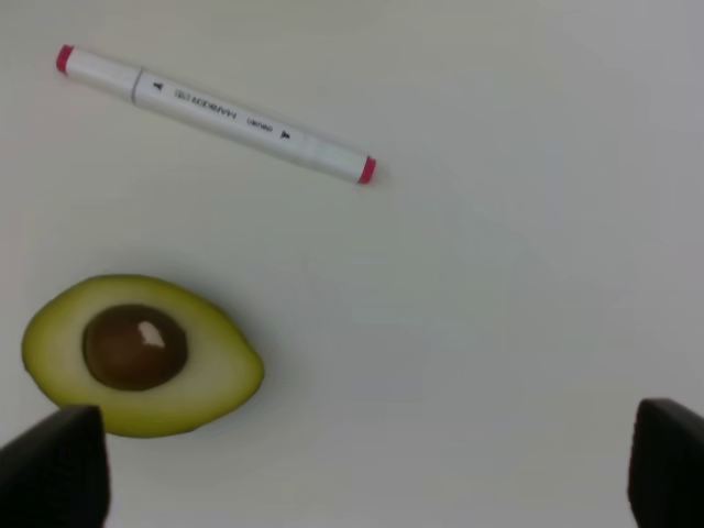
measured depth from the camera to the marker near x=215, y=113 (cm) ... 32.9
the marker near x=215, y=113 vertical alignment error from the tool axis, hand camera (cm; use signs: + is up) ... 1.9
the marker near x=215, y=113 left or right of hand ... left
